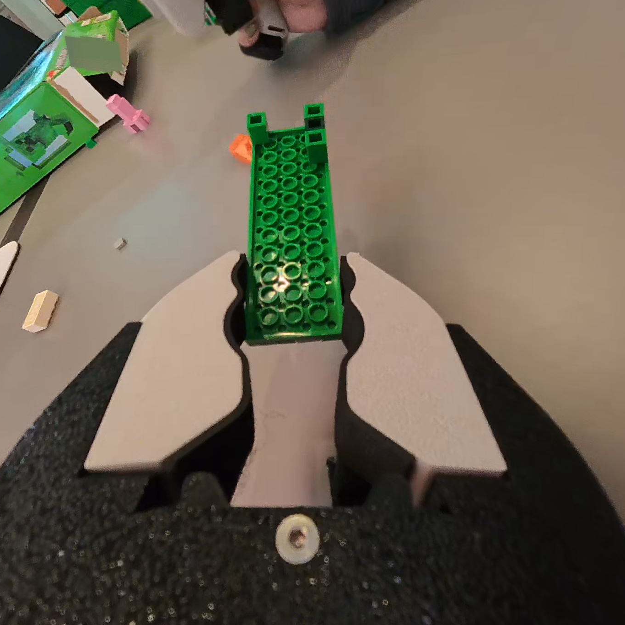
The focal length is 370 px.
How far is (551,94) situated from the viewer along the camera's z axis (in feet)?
0.548

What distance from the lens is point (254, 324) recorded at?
4.68 inches

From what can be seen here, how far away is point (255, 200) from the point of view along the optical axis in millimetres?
142

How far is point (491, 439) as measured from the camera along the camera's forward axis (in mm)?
71

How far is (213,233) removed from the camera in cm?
24.1

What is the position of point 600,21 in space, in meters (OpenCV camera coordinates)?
(0.136, -0.139, 0.171)

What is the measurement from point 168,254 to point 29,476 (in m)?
0.214

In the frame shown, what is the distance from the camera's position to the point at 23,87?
41.3cm

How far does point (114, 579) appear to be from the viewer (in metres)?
0.047

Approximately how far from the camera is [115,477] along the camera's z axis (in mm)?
61

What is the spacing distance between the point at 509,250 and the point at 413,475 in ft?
0.370

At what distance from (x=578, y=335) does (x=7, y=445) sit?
0.328 m

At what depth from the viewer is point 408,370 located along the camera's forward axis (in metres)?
0.083

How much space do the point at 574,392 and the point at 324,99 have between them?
22.9cm

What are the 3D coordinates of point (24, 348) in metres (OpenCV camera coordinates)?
(-0.239, 0.028, 0.293)

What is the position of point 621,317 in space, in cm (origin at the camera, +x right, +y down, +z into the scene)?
(9.7, 0.0, 12.3)

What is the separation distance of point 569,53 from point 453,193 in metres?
0.089

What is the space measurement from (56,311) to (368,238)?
26.9 centimetres
